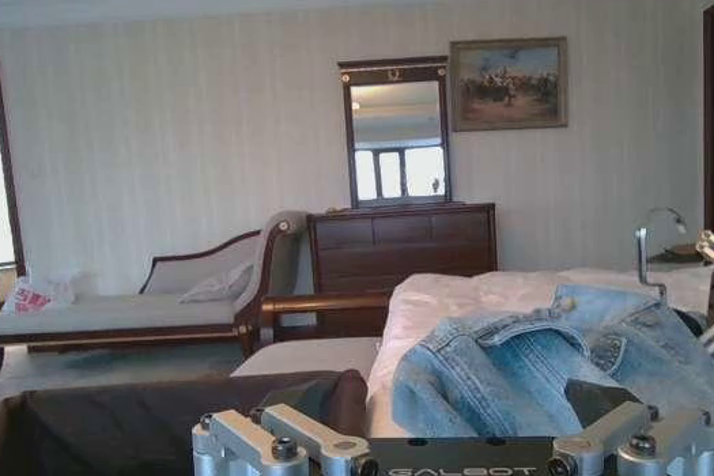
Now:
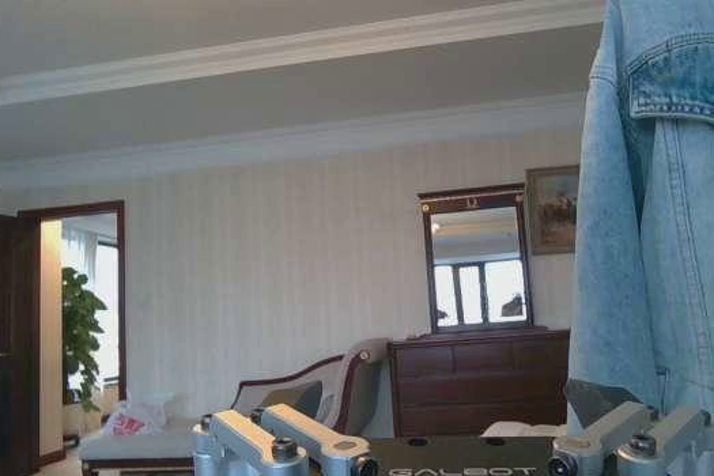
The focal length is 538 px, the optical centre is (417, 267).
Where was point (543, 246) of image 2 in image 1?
[463, 123]
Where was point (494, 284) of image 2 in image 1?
[414, 160]
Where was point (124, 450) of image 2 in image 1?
[30, 326]
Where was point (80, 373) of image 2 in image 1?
out of view
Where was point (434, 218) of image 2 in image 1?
[354, 92]
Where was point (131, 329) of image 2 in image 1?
[23, 201]
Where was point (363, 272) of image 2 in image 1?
[280, 145]
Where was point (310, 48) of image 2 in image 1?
out of view
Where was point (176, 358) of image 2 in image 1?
[79, 234]
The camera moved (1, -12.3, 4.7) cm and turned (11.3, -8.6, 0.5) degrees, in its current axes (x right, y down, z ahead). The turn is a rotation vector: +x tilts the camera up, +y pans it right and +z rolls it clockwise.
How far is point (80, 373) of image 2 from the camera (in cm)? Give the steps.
Match in image 1: out of view, so can't triangulate
Depth ≈ 471.9 cm
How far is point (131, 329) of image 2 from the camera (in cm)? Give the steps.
Match in image 1: (23, 201)
Lens distortion: small
Without the rotation = (23, 201) rotated by (-11.3, 8.6, -0.5) degrees = (137, 312)
Parallax in y = 312 − 329 = -17 px
Pixels from centre = 312 − 267 = 45 px
Depth = (focal length × move down − pixels from centre × move ahead) / parallax = (538 × (-12.3) − 45 × 4.7) / (-17) = (-6617.4 − 211.5) / (-17) = -6828.9 / (-17) = 401.7 cm
